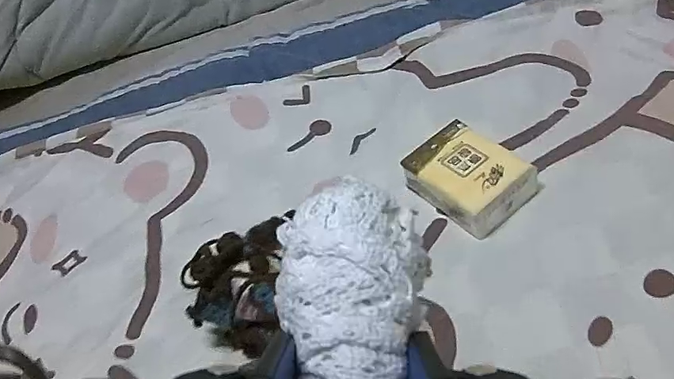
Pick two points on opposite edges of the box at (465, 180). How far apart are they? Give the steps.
True size ≈ 5.4 cm
Opposite edges: (443, 211), (494, 142)
Size in pixels = √((494 - 443)² + (211 - 142)²) = 86 px
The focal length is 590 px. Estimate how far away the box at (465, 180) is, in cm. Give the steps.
Depth = focal length · true size / size in pixels = 590 · 5.4 / 86 = 37.0 cm
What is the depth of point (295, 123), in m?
0.461
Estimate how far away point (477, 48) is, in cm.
45.6
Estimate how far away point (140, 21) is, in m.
0.635
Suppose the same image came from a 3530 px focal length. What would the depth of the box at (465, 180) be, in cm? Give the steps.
Depth = focal length · true size / size in pixels = 3530 · 5.4 / 86 = 221.7 cm
